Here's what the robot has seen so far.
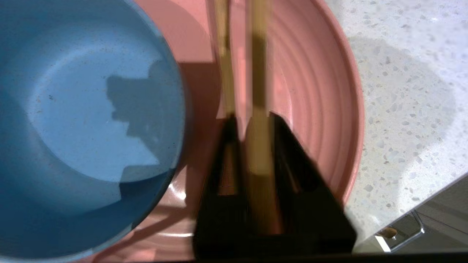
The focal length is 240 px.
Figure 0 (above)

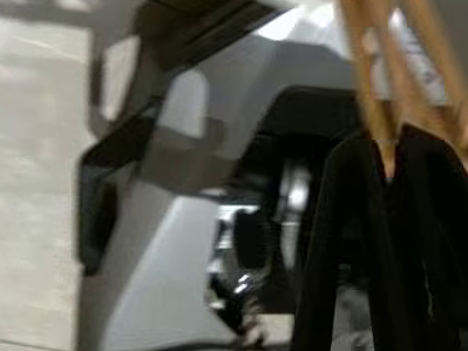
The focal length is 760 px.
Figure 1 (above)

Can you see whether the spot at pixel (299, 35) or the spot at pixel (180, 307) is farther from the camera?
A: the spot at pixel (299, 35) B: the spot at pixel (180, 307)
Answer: B: the spot at pixel (180, 307)
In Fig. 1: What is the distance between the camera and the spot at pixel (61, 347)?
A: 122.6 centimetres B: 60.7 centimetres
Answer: A: 122.6 centimetres
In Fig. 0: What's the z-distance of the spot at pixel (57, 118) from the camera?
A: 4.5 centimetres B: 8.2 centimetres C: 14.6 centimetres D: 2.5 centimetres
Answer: C: 14.6 centimetres
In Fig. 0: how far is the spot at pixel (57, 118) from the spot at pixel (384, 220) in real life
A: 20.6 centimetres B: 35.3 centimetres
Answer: A: 20.6 centimetres
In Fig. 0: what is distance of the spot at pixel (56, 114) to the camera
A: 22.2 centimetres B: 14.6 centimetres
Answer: B: 14.6 centimetres
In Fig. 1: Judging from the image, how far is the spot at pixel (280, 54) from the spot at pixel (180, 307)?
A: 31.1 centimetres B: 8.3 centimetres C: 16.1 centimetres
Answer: A: 31.1 centimetres
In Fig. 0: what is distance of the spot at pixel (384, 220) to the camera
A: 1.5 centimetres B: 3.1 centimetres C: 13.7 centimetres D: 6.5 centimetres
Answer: C: 13.7 centimetres
